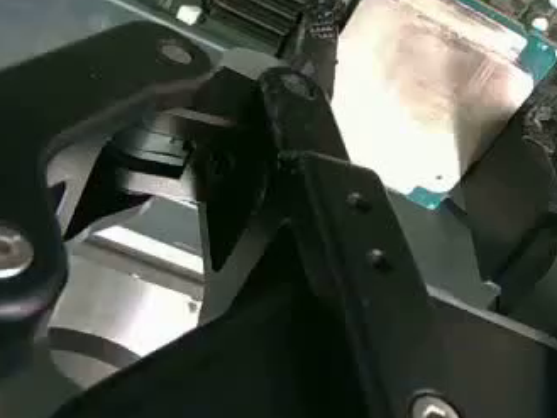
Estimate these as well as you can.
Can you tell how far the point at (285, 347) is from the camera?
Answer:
It's about 0.073m away.
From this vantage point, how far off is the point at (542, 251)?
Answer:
0.114m.
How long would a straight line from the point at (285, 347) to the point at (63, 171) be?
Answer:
Around 0.034m, point to point.
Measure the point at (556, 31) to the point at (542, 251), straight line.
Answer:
Best guess: 0.235m.
